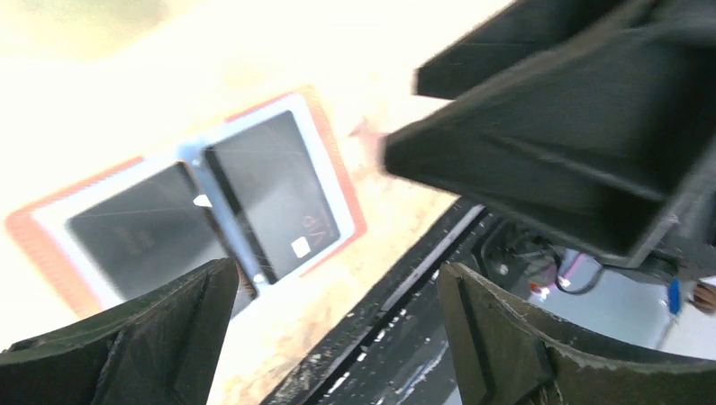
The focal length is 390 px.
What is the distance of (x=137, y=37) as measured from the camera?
17.4 cm

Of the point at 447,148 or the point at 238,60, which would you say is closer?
the point at 447,148

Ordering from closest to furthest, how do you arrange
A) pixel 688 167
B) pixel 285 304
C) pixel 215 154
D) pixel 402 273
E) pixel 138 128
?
1. pixel 688 167
2. pixel 138 128
3. pixel 215 154
4. pixel 285 304
5. pixel 402 273

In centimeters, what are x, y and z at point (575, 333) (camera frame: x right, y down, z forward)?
(4.5, 2.7, 8.0)

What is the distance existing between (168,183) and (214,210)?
2.7 cm

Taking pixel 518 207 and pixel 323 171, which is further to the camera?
pixel 323 171

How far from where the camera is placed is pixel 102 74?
169 millimetres

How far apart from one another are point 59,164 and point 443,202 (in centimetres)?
25.2

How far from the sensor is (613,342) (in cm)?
7.5

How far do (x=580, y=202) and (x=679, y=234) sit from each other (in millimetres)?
209

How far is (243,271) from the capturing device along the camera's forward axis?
0.218 m

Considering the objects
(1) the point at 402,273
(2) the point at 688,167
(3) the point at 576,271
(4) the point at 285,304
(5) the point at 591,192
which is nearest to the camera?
(2) the point at 688,167

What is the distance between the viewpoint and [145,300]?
9.8 centimetres

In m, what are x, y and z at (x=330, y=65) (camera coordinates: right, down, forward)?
(-0.017, -0.084, 0.237)

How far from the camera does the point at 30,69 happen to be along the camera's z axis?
0.154m

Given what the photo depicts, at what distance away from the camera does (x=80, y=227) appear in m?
0.171

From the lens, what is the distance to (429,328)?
0.325m

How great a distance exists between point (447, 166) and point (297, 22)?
5.69 inches

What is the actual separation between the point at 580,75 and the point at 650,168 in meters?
0.032

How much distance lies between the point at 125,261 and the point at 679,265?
349 millimetres

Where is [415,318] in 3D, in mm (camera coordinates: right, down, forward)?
(47, 94, 313)

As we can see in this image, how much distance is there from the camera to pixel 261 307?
23.2cm
